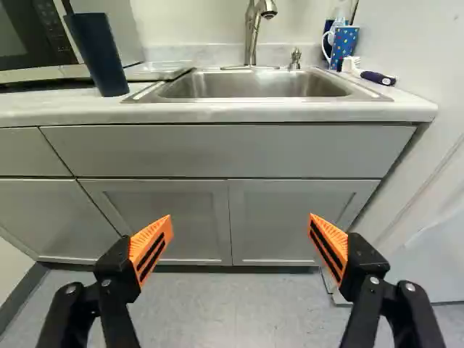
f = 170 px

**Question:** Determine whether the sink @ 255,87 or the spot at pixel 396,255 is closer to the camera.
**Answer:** The spot at pixel 396,255 is nearer.

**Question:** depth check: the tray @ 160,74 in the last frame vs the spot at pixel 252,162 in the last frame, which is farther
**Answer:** I think the tray @ 160,74 in the last frame.

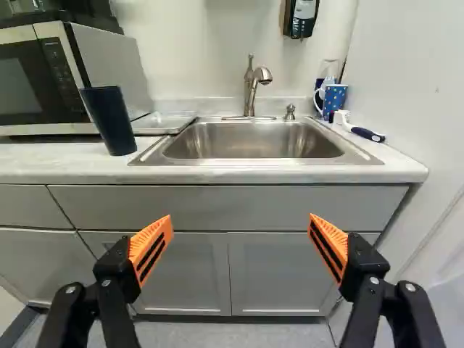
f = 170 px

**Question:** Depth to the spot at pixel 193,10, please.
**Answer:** It's 70.7 cm away.

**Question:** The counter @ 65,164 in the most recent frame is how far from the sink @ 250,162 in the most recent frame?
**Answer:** My estimate is 48.8 cm.

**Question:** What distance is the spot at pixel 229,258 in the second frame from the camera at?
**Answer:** I'd estimate 54.8 cm.

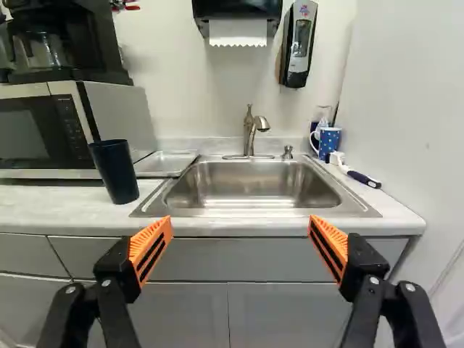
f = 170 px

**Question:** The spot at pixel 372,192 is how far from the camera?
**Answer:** The depth is 52.5 cm.

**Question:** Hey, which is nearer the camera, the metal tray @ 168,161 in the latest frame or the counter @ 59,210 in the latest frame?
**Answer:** The counter is closest.

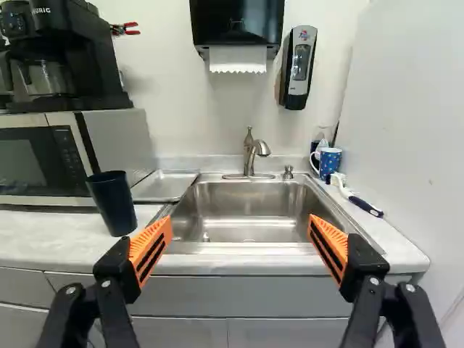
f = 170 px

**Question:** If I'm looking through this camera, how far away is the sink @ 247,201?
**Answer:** Around 84.5 cm.

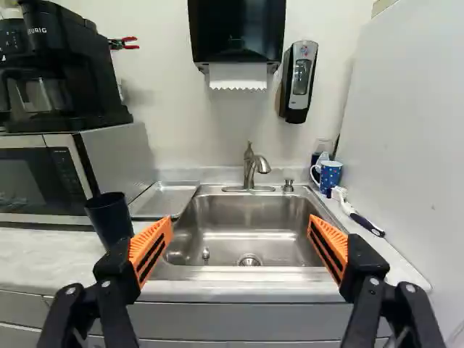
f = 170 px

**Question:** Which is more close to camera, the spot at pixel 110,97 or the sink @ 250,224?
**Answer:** That's the spot at pixel 110,97.

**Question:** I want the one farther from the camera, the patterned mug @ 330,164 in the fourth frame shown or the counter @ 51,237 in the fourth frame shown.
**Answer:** My answer is the patterned mug.

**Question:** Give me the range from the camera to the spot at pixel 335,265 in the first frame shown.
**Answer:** The spot at pixel 335,265 in the first frame shown sits about 13.0 cm away.

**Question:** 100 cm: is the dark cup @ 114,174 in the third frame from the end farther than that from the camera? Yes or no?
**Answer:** no

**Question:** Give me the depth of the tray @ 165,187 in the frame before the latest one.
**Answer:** It's roughly 76.1 cm from the lens.

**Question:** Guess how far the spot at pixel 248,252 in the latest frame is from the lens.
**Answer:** Roughly 76.8 cm from the viewpoint.

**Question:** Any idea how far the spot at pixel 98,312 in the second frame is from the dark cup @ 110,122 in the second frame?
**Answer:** Roughly 47.0 cm in a straight line.

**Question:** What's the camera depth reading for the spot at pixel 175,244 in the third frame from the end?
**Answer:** Approximately 43.2 cm.

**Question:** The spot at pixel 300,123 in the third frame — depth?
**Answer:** 89.8 cm from the camera.

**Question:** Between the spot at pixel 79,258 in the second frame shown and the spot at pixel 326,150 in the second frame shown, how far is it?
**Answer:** Close to 89.5 cm.

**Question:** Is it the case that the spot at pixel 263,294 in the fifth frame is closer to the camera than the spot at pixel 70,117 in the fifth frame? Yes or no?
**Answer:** yes

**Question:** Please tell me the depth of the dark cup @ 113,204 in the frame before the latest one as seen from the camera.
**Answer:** 44.3 cm.

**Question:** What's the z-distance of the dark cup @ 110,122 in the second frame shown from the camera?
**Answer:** The depth is 43.8 cm.

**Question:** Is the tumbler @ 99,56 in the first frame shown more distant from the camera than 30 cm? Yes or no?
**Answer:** yes

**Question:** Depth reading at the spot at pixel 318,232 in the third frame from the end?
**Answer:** Close to 15.9 cm.

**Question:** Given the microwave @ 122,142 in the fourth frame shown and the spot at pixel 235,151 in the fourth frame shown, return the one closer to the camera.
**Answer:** Going with the microwave @ 122,142 in the fourth frame shown.

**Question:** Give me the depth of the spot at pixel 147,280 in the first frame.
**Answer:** Somewhere near 86.7 cm.

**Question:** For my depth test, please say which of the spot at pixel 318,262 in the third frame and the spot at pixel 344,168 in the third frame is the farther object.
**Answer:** It's the spot at pixel 344,168 in the third frame.

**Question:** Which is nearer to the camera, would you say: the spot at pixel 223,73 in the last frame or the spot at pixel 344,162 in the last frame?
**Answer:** The spot at pixel 223,73 in the last frame is in front.

